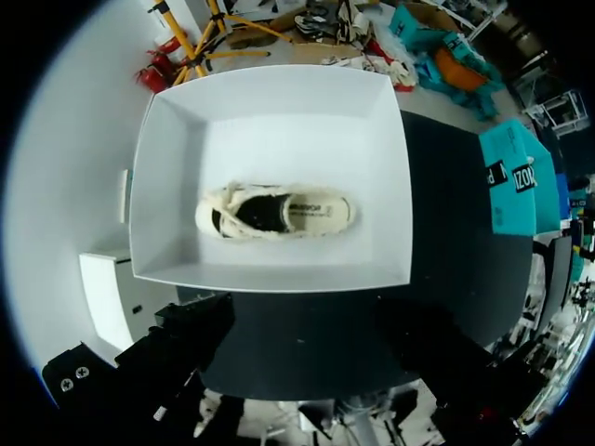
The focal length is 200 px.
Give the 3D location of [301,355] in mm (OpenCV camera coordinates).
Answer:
(-3, 263, 346)

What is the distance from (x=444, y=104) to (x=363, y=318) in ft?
6.091

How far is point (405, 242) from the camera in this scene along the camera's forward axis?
218 millimetres

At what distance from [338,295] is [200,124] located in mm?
453

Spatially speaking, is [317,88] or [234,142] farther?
[234,142]

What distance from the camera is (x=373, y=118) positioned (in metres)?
0.298

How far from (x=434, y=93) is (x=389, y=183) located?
5.727ft

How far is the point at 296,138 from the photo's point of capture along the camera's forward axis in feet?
1.127

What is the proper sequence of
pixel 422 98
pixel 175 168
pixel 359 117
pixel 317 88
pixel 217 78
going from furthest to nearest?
pixel 422 98, pixel 359 117, pixel 175 168, pixel 317 88, pixel 217 78

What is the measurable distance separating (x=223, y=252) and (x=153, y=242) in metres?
0.133

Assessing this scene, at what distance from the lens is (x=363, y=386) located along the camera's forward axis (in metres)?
0.349

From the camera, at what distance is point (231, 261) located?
1.123 feet

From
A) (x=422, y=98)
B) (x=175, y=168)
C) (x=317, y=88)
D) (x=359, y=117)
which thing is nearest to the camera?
(x=317, y=88)

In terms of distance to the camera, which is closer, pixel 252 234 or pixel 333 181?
pixel 252 234

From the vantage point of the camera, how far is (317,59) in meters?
0.989

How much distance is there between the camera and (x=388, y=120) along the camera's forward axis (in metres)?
0.240

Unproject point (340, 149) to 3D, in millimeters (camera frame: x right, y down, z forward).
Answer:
(71, -149, 345)

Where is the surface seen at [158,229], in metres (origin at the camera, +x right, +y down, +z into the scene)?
(-0.247, 0.001, 0.270)

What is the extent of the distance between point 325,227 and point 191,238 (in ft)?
0.838

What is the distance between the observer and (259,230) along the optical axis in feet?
0.844

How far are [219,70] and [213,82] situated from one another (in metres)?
1.263

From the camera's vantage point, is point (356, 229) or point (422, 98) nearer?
point (356, 229)

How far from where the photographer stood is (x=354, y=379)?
349mm
